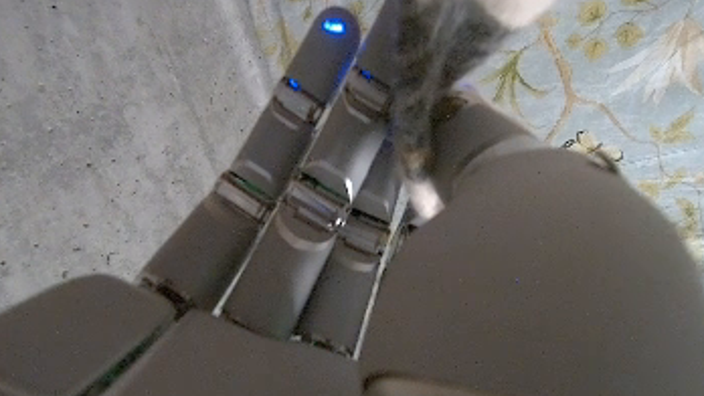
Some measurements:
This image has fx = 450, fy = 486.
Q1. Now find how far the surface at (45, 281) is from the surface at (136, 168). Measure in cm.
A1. Best guess: 17.3 centimetres.

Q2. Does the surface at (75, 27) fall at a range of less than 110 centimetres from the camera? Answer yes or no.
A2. yes

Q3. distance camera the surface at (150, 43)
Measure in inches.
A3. 25.1 inches.

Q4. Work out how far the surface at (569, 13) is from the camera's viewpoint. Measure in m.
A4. 0.599 metres.

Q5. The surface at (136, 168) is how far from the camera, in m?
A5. About 0.602 metres.

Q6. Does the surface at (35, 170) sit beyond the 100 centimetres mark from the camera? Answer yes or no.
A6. no

